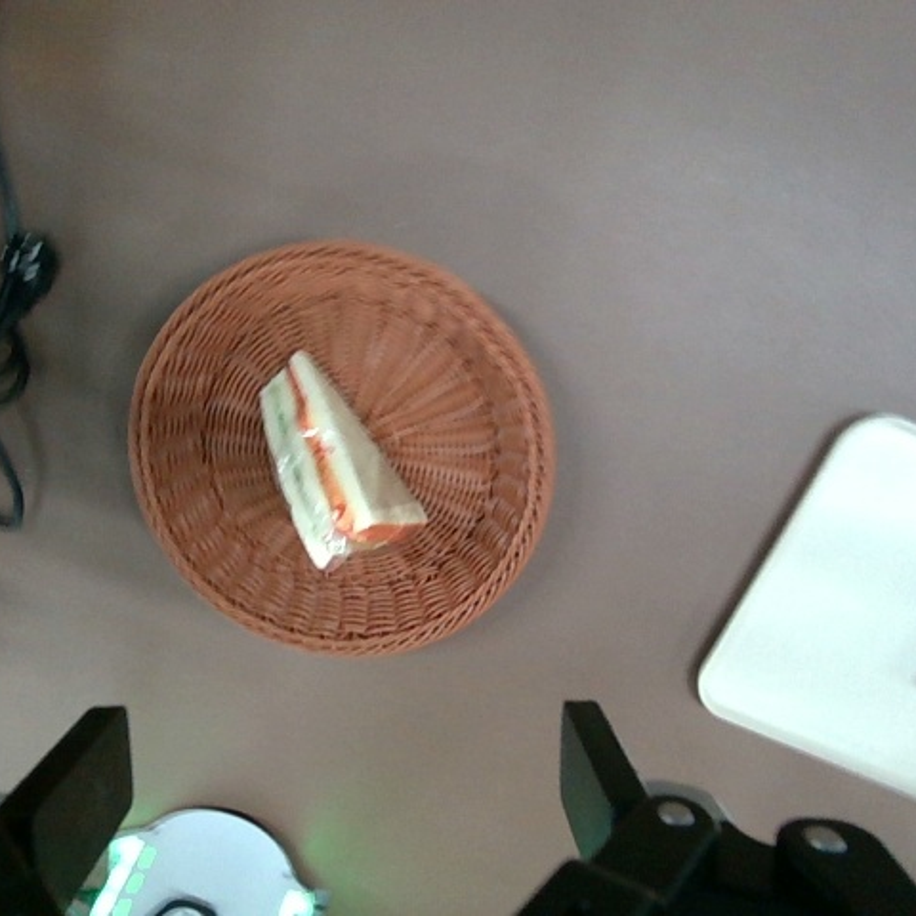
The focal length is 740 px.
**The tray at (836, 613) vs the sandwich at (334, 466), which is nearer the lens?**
sandwich

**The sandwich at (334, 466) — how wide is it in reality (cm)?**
6.8

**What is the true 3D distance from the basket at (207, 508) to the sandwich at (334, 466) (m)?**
0.150

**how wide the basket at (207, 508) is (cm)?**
28.9

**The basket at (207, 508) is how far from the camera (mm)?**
555

